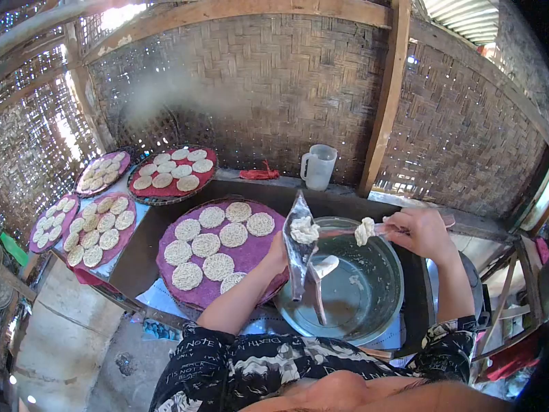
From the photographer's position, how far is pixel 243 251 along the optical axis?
0.56m

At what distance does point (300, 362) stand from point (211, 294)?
0.29 meters

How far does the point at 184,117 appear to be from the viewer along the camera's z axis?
0.82 m

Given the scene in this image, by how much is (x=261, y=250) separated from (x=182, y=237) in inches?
9.24

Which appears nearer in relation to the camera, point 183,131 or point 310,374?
point 310,374

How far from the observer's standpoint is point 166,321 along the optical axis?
565 millimetres

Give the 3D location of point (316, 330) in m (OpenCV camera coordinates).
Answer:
(0.143, 0.396, 0.583)

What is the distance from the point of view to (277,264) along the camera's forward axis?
0.40 metres

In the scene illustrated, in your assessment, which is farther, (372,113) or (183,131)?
(183,131)

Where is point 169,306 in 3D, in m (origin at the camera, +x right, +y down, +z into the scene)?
(-0.361, 0.353, 0.612)

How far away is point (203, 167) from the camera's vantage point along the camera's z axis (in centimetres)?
75.7

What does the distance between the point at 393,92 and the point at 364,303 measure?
70.6 cm

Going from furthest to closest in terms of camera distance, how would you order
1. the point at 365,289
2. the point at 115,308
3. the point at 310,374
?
the point at 115,308
the point at 365,289
the point at 310,374

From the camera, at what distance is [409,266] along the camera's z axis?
1.886 ft

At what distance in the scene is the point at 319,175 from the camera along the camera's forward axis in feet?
2.78

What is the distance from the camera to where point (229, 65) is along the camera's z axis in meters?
0.63

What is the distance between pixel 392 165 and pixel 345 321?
67.5 centimetres

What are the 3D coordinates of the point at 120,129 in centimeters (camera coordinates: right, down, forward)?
(-86.1, -44.2, 89.5)

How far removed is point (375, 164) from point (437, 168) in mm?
389

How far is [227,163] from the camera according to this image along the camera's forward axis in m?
1.00

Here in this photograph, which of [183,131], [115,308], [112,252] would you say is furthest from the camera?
[115,308]

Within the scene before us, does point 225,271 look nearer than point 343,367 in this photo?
No

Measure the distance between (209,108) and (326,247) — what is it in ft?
2.37
